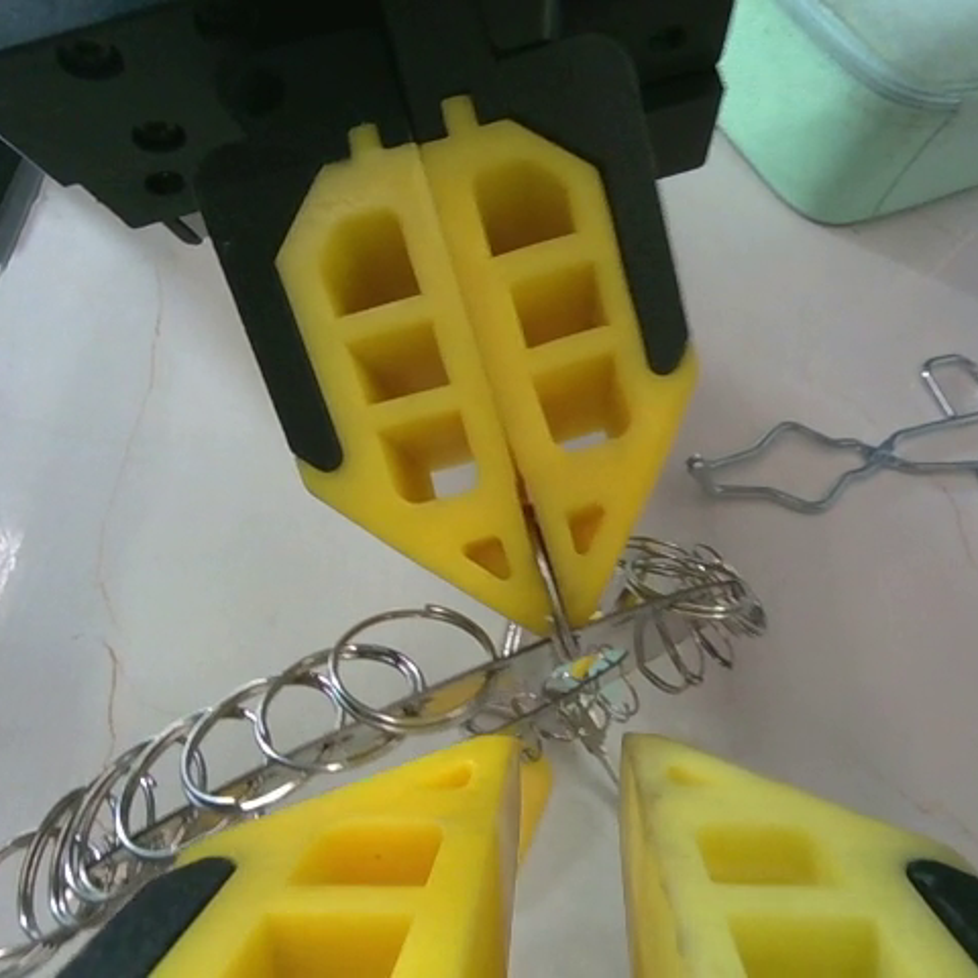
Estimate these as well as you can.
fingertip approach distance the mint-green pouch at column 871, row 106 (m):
0.378
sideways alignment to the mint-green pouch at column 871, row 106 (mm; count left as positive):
-152
